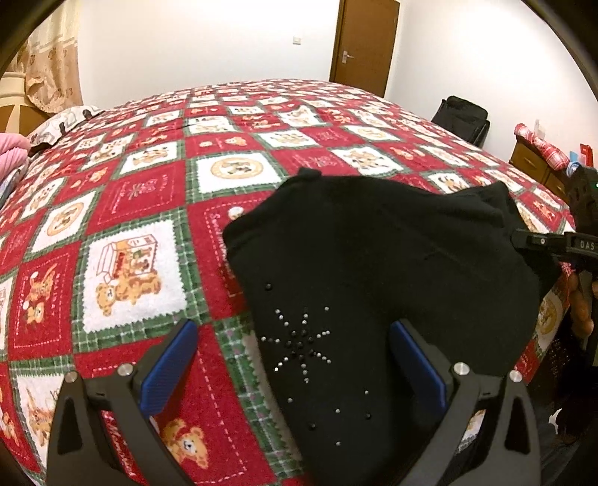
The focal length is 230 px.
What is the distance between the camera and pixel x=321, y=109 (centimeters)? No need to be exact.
around 46 cm
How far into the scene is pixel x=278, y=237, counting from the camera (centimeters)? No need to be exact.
around 12 cm
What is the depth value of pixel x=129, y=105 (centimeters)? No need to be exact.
around 74 cm
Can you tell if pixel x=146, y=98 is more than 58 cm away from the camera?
yes
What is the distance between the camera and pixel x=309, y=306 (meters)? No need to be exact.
around 0.10 m
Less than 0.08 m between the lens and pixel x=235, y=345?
no
